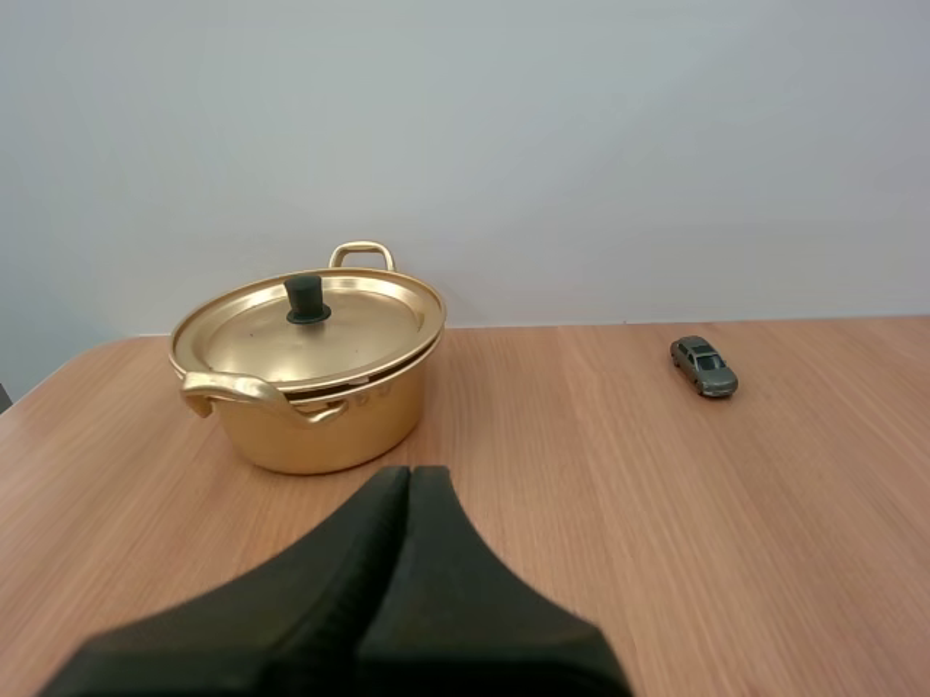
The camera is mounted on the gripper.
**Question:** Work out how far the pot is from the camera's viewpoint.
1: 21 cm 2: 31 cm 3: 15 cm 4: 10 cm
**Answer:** 2

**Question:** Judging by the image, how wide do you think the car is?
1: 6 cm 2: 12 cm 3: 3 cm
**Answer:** 3

